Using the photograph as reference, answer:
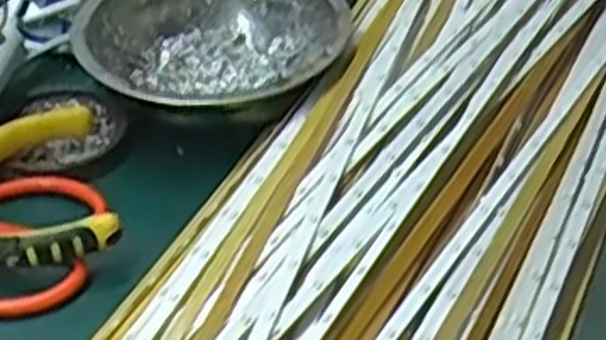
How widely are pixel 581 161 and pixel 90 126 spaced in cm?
21.2

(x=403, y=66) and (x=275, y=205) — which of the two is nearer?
(x=275, y=205)

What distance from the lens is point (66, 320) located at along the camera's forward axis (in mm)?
398

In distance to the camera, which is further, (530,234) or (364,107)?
(364,107)

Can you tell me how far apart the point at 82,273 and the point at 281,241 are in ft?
0.285

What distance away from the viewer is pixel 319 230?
38.0cm

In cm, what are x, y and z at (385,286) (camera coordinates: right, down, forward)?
(2.8, 4.1, 36.3)

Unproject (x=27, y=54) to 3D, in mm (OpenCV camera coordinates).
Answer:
(-140, -59, 529)

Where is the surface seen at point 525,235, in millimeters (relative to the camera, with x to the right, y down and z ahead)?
(84, 25, 400)

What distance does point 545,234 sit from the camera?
403 millimetres

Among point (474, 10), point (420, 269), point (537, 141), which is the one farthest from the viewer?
point (474, 10)

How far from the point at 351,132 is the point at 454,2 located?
0.360ft

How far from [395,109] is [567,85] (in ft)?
0.273

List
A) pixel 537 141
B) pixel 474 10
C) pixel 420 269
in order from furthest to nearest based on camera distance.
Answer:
pixel 474 10, pixel 537 141, pixel 420 269

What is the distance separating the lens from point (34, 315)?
0.400m

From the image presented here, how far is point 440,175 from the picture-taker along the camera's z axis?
0.399 metres

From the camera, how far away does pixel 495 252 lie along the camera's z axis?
1.276 feet

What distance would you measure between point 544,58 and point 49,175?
22.0cm

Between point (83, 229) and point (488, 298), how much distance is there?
0.156m

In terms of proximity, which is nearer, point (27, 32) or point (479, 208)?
point (479, 208)

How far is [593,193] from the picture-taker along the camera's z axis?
417 millimetres

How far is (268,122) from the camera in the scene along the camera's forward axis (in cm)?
47.7

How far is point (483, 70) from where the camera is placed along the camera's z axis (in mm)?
449
